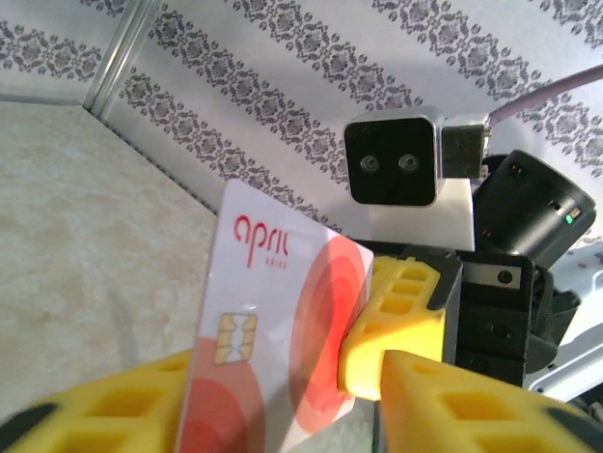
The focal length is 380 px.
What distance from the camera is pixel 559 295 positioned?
28.0 cm

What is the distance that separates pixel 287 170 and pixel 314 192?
0.219 ft

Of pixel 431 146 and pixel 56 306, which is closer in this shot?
pixel 431 146

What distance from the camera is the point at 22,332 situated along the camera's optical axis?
307 millimetres

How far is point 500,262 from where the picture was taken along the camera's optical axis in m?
0.170

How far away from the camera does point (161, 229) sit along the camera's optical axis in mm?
551

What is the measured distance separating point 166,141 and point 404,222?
0.680m

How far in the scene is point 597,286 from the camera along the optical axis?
28.9 cm

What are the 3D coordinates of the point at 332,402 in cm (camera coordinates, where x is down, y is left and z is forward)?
(5.2, -0.9, 11.3)

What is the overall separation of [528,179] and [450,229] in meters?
0.075

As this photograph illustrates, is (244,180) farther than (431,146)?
Yes

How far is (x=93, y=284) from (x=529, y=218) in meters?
0.396

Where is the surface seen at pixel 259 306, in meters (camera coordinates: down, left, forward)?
(0.016, 0.008, 0.074)

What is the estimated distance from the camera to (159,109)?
75.3 cm

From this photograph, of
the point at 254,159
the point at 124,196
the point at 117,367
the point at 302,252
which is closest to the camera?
the point at 302,252

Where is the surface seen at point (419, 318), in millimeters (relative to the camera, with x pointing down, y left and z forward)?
(29, -37, 121)

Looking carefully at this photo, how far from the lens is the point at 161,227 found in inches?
21.86

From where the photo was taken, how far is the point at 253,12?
2.200ft

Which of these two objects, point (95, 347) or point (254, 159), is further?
point (254, 159)

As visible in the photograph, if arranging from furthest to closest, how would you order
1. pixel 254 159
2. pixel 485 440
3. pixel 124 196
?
pixel 254 159 → pixel 124 196 → pixel 485 440

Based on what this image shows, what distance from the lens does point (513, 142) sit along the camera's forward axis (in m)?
0.628

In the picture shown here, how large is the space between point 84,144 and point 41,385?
43.6 cm

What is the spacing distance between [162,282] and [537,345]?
39.0 cm
